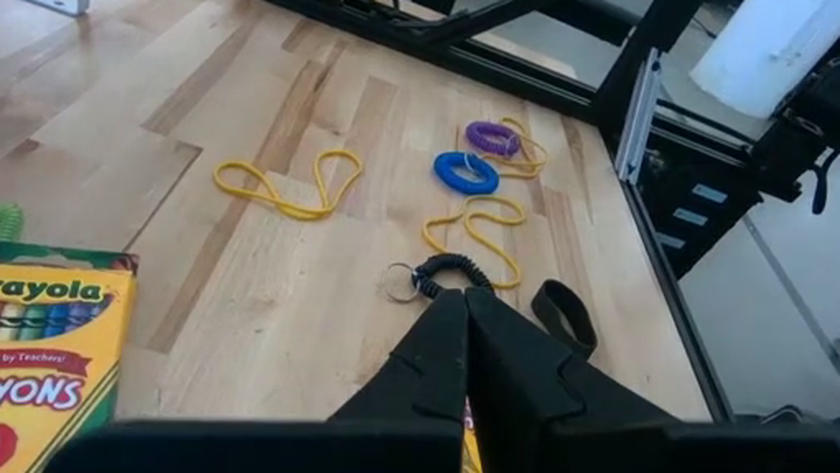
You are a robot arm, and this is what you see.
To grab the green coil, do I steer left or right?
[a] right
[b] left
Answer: [b]
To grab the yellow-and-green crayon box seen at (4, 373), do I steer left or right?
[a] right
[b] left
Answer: [b]
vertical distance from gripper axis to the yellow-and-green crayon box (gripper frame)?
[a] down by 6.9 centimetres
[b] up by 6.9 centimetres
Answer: [a]
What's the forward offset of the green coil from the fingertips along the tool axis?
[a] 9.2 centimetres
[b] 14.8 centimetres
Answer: [b]
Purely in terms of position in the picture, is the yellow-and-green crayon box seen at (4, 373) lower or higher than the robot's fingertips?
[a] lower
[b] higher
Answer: [a]
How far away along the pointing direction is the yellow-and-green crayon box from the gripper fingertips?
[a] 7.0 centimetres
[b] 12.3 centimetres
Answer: [a]
